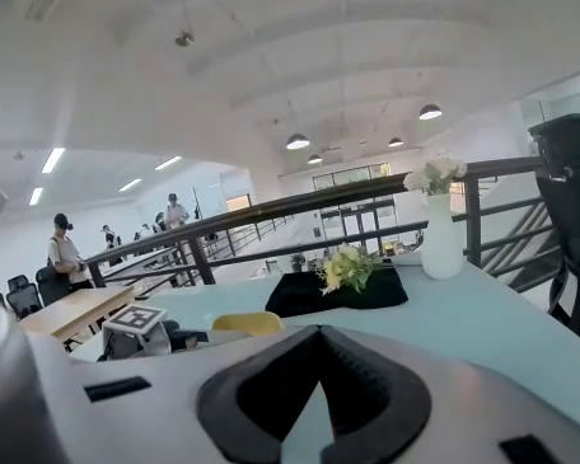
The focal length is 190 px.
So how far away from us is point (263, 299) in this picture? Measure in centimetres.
56.7 centimetres
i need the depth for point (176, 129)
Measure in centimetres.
315.4 centimetres
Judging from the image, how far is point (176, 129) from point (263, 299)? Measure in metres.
3.922 metres
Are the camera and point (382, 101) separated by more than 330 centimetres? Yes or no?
Yes
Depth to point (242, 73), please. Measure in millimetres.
3297 millimetres
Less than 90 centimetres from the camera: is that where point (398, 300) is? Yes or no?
Yes
